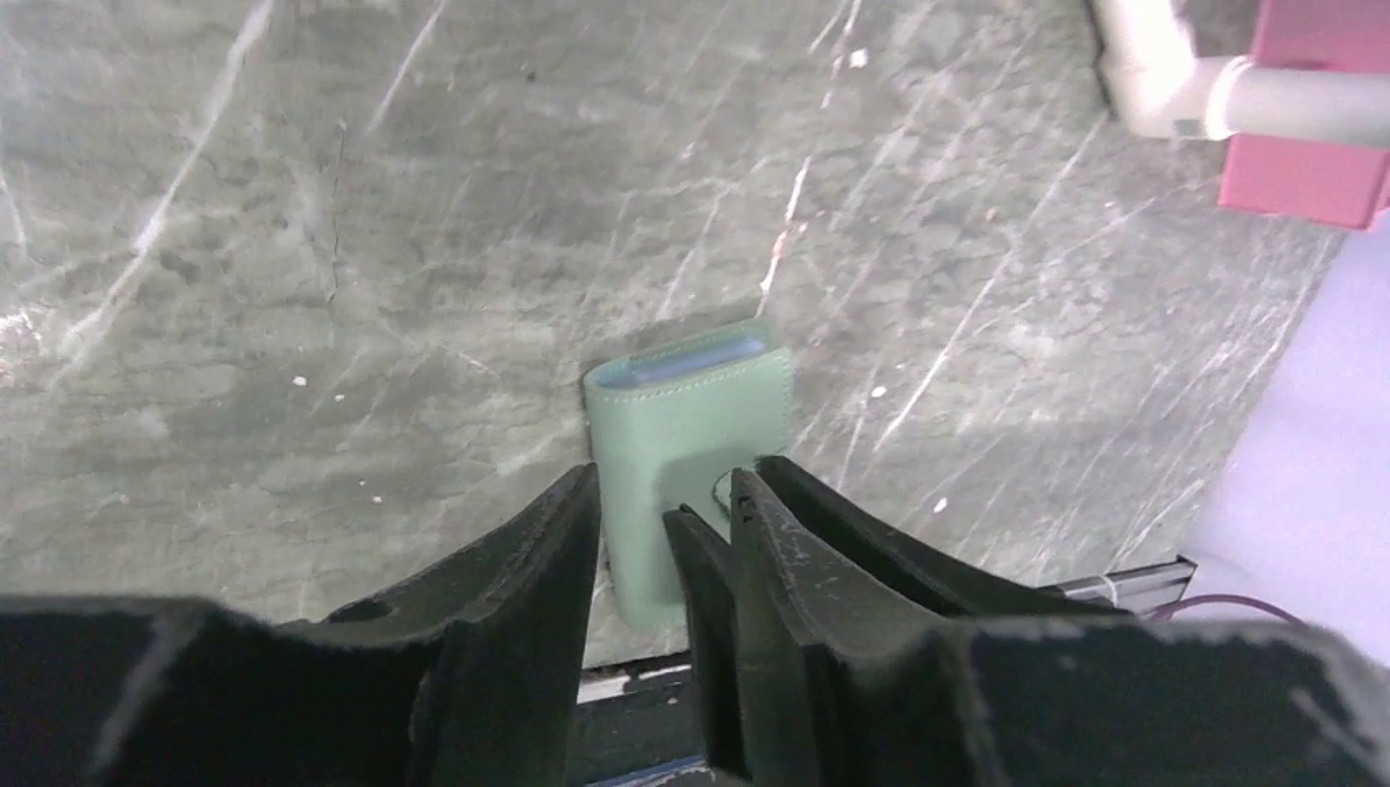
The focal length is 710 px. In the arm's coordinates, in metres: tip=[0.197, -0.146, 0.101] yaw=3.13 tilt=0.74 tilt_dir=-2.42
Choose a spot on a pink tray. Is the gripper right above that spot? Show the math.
Pink tray: at (1320, 181)
Going straight down, the gripper lands at: (506, 351)
Error right in the image ≈ 0.446 m
Error up in the image ≈ 0.033 m
Image right, in the arm's axes = (cos(yaw), sin(yaw)) = (cos(3.13), sin(3.13)) = (-1.000, 0.012)
Image up, in the arm's axes = (-sin(yaw), cos(yaw)) = (-0.012, -1.000)
Move = error right × image right + error up × image up = 0.446 × (-1.000, 0.012) + 0.033 × (-0.012, -1.000) = (-0.446, -0.028) m
Target = tip + move = (0.197, -0.146) + (-0.446, -0.028) = (-0.249, -0.174) m
Distance to move = √((-0.446)² + (-0.028)²) = 0.447 m
Lined up (within 0.02 m)? 0.447 ≥ 0.02, so no
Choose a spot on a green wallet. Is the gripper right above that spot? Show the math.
Green wallet: at (687, 402)
Going straight down, the gripper lands at: (506, 351)
Error right in the image ≈ 0.054 m
Error up in the image ≈ -0.022 m
Image right, in the arm's axes = (cos(yaw), sin(yaw)) = (cos(3.13), sin(3.13)) = (-1.000, 0.012)
Image up, in the arm's axes = (-sin(yaw), cos(yaw)) = (-0.012, -1.000)
Move = error right × image right + error up × image up = 0.054 × (-1.000, 0.012) + (-0.022) × (-0.012, -1.000) = (-0.054, 0.023) m
Target = tip + move = (0.197, -0.146) + (-0.054, 0.023) = (0.143, -0.123) m
Distance to move = √((-0.054)² + 0.023²) = 0.059 m
Lined up (within 0.02 m)? 0.059 ≥ 0.02, so no
